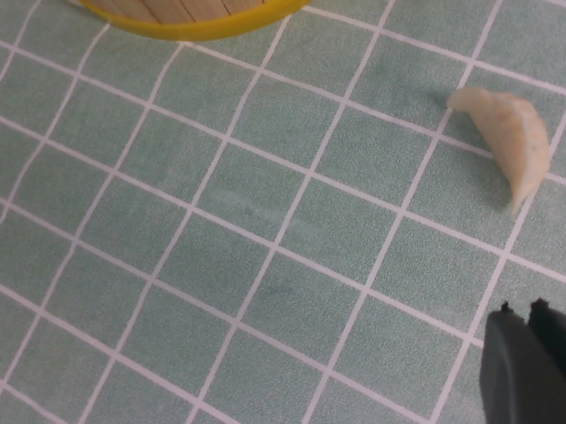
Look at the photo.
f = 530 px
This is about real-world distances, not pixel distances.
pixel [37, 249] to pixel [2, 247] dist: 2.2 cm
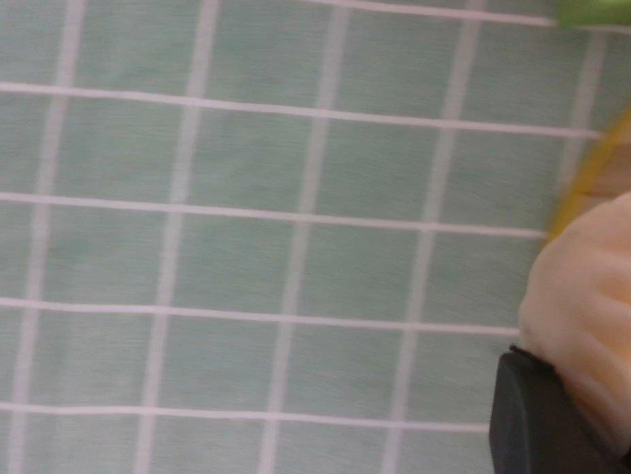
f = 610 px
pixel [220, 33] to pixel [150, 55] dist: 2.7 cm
